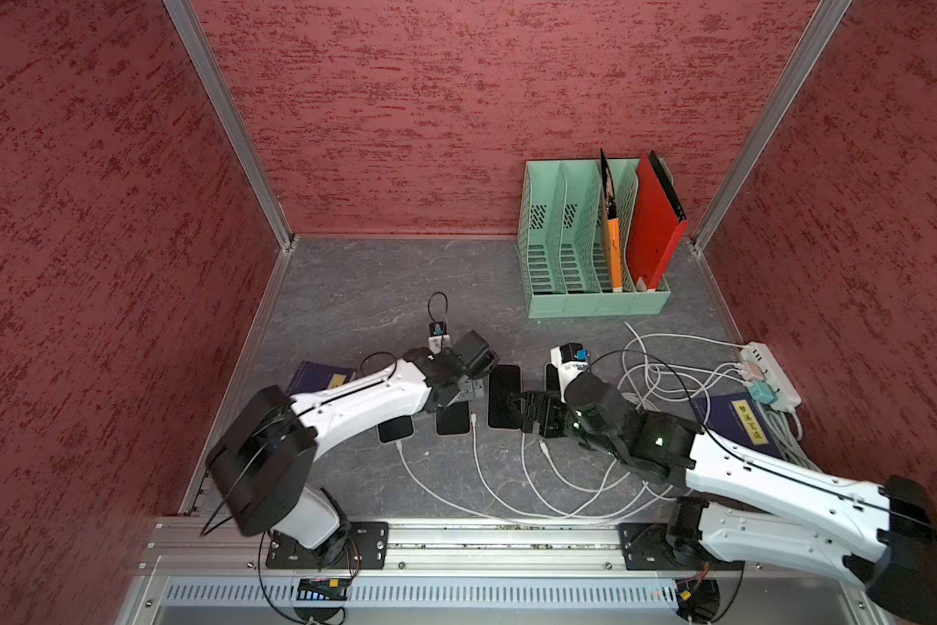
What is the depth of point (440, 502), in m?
0.804
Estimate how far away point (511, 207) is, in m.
1.187
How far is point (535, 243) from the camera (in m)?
1.211
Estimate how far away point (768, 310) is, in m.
0.998
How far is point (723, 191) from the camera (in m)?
1.117
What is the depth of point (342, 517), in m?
0.657
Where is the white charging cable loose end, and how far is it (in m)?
(567, 481), 0.820 m
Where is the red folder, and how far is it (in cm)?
(661, 227), 86.1 cm
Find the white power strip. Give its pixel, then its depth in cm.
(787, 397), 90.0 cm
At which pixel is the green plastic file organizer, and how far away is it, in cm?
(566, 270), 115.5 cm
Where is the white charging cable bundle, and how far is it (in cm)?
(656, 367), 93.8 cm
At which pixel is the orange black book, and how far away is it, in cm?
(612, 244), 89.3 cm
